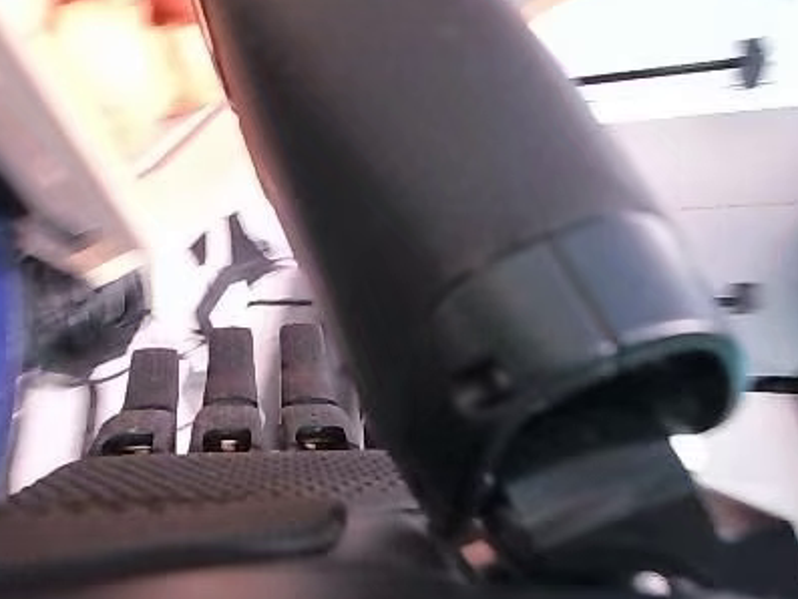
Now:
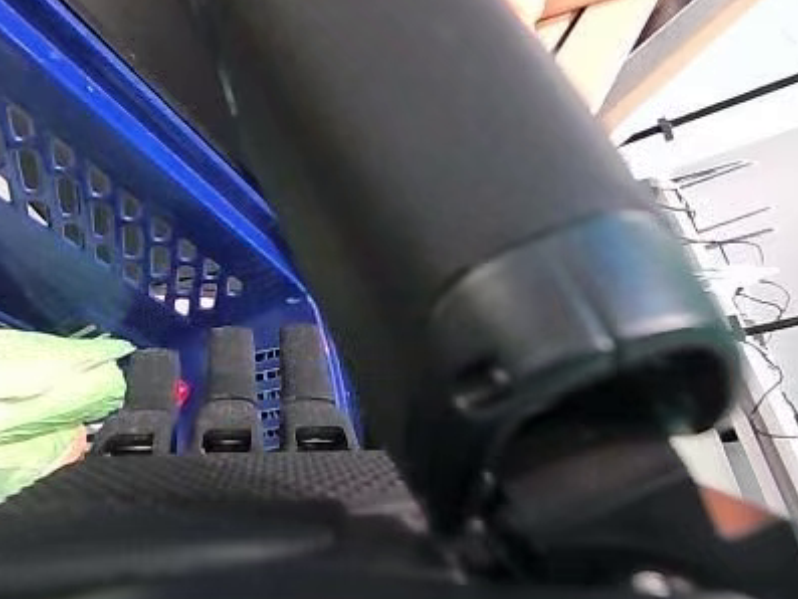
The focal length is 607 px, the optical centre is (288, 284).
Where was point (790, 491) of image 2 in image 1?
hidden
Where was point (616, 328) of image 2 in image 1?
on the gripper
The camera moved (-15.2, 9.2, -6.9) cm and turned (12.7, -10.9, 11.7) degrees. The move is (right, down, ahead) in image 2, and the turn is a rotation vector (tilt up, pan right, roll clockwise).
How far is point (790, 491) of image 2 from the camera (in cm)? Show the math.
Same point in image 1: hidden, so can't triangulate
Depth by eye ≈ 105.8 cm
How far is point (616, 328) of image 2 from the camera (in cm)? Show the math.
Same point in image 1: it moves with the camera, so can't triangulate
Depth by eye ≈ 4.8 cm
